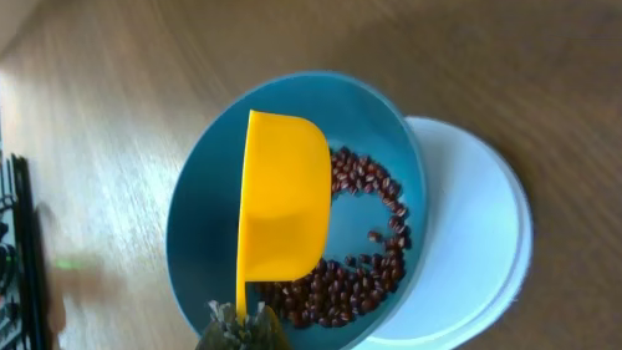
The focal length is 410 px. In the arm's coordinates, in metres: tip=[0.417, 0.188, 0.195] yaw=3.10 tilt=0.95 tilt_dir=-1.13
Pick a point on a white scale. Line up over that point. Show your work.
White scale: pixel (467, 283)
Going straight down, the gripper lands at: (412, 333)
Gap right in the image ≈ 0.032 m
Gap up in the image ≈ 0.025 m
Image right, in the arm's axes = (cos(yaw), sin(yaw)) = (cos(3.10), sin(3.10)) = (-0.999, 0.042)
Image up, in the arm's axes = (-sin(yaw), cos(yaw)) = (-0.042, -0.999)
Move = gap right · image right + gap up · image up = 0.032 · (-0.999, 0.042) + 0.025 · (-0.042, -0.999) = (-0.033, -0.024) m
New position = tip + move = (0.417, 0.188) + (-0.033, -0.024) = (0.384, 0.164) m
Length of the move = √((-0.033)² + (-0.024)²) = 0.041 m
Lined up to begin with (within 0.02 m)? 0.041 ≥ 0.02, so no
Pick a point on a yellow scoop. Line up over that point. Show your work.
Yellow scoop: pixel (284, 219)
Going straight down, the gripper lands at: (412, 333)
Gap right in the image ≈ -0.007 m
Gap up in the image ≈ 0.035 m
Image right, in the arm's axes = (cos(yaw), sin(yaw)) = (cos(3.10), sin(3.10)) = (-0.999, 0.042)
Image up, in the arm's axes = (-sin(yaw), cos(yaw)) = (-0.042, -0.999)
Move = gap right · image right + gap up · image up = -0.007 · (-0.999, 0.042) + 0.035 · (-0.042, -0.999) = (0.006, -0.035) m
New position = tip + move = (0.417, 0.188) + (0.006, -0.035) = (0.423, 0.153) m
Length of the move = √(0.006² + (-0.035)²) = 0.036 m
Lined up to begin with (within 0.02 m)? 0.036 ≥ 0.02, so no
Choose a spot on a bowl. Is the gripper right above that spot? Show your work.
Bowl: pixel (358, 120)
Going straight down, the gripper lands at: (412, 333)
Gap right in the image ≈ -0.012 m
Gap up in the image ≈ 0.129 m
Image right, in the arm's axes = (cos(yaw), sin(yaw)) = (cos(3.10), sin(3.10)) = (-0.999, 0.042)
Image up, in the arm's axes = (-sin(yaw), cos(yaw)) = (-0.042, -0.999)
Move = gap right · image right + gap up · image up = -0.012 · (-0.999, 0.042) + 0.129 · (-0.042, -0.999) = (0.007, -0.129) m
New position = tip + move = (0.417, 0.188) + (0.007, -0.129) = (0.424, 0.059) m
Length of the move = √(0.007² + (-0.129)²) = 0.129 m
Lined up (within 0.02 m)? 0.129 ≥ 0.02, so no
